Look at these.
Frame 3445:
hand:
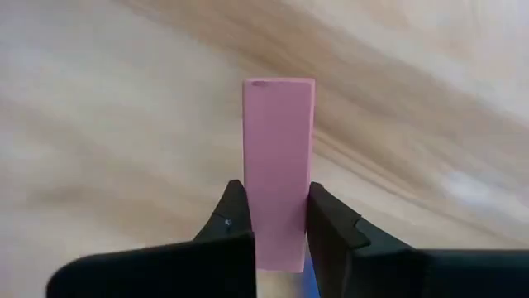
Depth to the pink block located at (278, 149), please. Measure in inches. 3.6
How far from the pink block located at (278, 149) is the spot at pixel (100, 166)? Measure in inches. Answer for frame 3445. 4.6
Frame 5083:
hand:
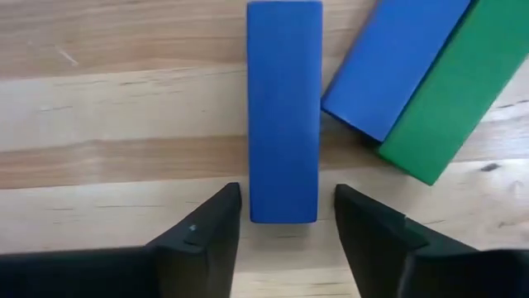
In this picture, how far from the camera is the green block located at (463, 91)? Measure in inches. 3.4
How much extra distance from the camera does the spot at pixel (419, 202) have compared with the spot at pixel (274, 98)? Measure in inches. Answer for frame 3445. 2.7
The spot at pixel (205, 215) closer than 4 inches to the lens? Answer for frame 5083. Yes.
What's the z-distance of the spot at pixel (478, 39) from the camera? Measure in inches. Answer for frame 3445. 5.1
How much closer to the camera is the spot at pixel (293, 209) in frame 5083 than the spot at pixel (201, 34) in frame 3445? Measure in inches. 1.7
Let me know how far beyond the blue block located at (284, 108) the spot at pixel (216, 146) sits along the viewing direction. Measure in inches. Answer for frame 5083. 0.8
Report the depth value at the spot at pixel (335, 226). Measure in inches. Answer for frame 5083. 4.3
